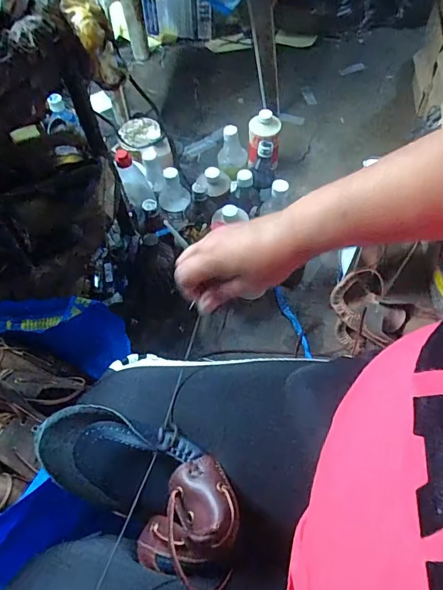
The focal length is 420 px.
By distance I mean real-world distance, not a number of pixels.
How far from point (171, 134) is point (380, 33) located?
807 mm

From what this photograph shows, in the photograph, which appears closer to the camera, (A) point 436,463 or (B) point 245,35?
(A) point 436,463

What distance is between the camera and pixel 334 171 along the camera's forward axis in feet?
3.579

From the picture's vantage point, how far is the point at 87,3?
465mm

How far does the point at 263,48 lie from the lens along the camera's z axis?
1.025m

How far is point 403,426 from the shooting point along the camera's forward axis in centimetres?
20.2

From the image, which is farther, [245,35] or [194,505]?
[245,35]

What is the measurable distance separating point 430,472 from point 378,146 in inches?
43.90

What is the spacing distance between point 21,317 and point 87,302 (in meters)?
0.093

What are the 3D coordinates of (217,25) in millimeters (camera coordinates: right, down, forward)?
(-12, -856, 1347)

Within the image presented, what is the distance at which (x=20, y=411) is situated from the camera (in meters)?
0.582

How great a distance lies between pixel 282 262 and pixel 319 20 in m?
1.288

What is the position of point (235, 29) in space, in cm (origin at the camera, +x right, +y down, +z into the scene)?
(4.6, -86.7, 138.2)

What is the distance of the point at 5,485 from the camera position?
0.556 meters

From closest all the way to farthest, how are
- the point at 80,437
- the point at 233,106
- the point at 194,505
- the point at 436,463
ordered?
the point at 436,463, the point at 194,505, the point at 80,437, the point at 233,106

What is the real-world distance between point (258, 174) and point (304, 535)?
2.424ft

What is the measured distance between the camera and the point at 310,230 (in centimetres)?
35.9

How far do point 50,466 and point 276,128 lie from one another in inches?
33.96

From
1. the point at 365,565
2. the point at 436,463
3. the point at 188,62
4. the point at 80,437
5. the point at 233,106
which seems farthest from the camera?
the point at 188,62

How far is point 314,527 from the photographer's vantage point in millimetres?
276

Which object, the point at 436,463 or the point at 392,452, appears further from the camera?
the point at 392,452

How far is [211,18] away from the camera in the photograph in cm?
131.5

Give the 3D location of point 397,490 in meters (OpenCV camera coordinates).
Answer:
(0.079, 0.088, 0.191)
